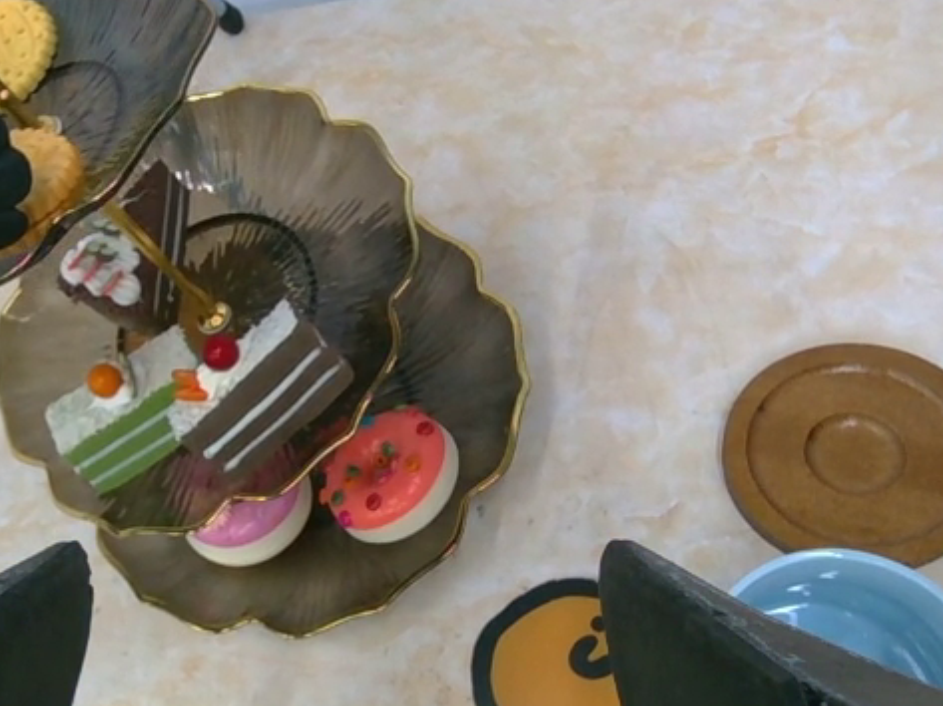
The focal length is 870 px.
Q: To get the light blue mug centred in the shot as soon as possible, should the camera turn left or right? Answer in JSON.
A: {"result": "right"}
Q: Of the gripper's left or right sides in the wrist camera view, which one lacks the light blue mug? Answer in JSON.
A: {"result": "left"}
